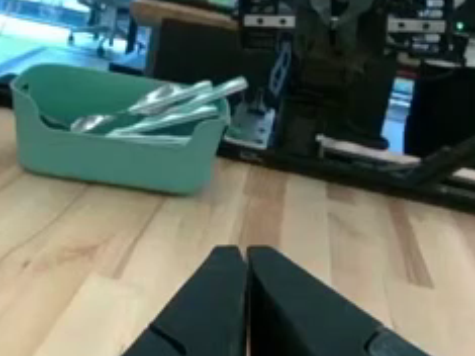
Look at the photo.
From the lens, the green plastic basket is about 27.4in away.
